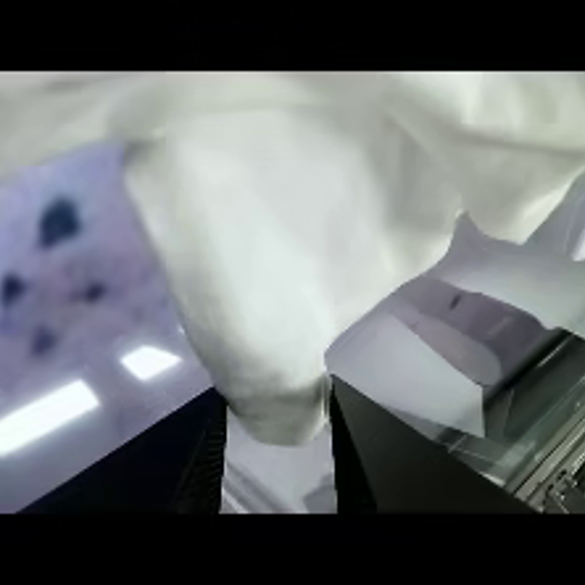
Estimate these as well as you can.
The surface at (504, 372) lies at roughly 41cm from the camera.
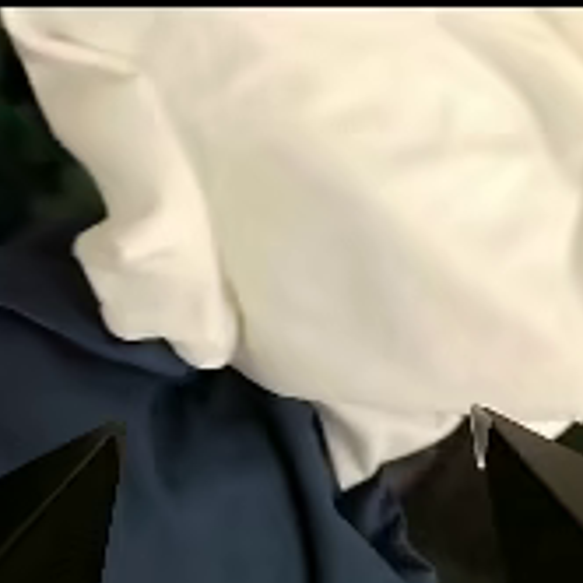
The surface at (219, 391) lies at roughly 30cm from the camera.
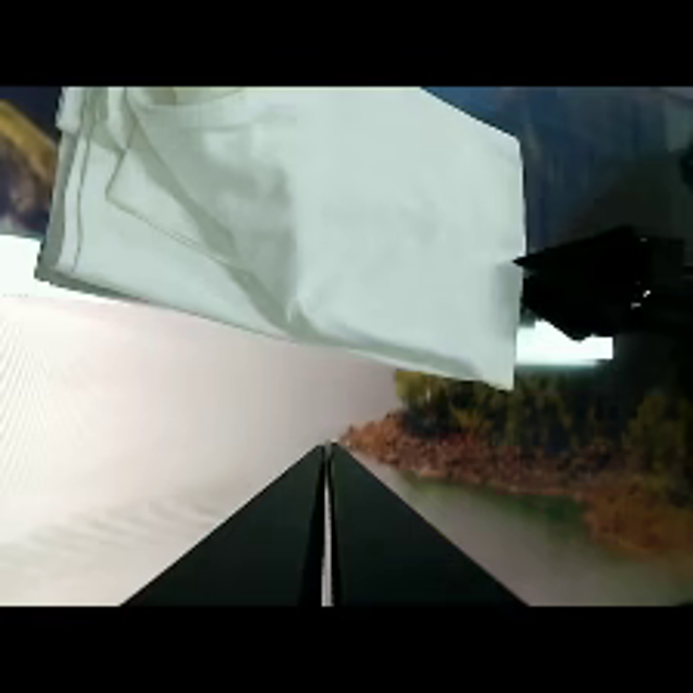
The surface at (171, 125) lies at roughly 39cm from the camera.
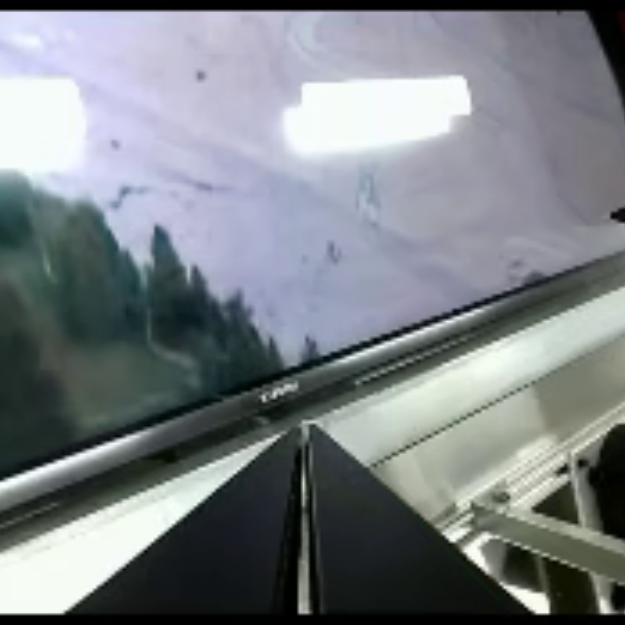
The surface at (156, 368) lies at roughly 41cm from the camera.
